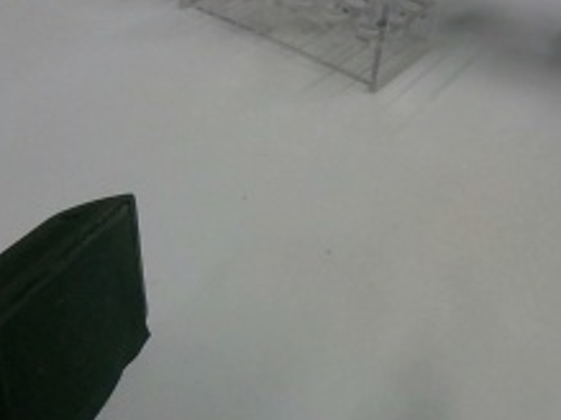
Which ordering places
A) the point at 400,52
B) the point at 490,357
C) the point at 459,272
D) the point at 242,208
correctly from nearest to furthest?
1. the point at 490,357
2. the point at 459,272
3. the point at 242,208
4. the point at 400,52

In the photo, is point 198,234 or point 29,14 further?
point 29,14

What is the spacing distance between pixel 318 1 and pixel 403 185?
127 mm

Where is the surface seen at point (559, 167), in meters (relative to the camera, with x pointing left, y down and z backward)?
(-0.150, -0.023, -0.283)

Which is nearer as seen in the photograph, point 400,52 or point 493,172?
point 493,172

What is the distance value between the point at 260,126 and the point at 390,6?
0.107 m

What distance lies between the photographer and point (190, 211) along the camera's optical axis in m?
0.249

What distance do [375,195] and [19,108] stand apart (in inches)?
7.21

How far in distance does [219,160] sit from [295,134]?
0.044 m

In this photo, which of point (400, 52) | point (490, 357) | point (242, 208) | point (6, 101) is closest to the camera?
point (490, 357)

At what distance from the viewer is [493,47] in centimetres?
37.5

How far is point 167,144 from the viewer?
11.02 inches

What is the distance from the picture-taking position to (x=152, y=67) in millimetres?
329

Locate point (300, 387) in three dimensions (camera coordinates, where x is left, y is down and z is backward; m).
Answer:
(-0.007, 0.061, -0.191)

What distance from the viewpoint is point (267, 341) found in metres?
0.203

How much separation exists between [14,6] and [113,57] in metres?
0.089

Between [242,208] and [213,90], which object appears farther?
[213,90]

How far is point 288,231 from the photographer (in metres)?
0.243

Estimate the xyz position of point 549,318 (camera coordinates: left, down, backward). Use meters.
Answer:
(-0.109, 0.044, -0.214)

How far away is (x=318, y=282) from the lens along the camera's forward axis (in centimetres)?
22.3

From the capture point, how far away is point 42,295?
0.069 m

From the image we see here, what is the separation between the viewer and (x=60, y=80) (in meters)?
0.313

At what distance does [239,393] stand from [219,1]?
0.914 feet
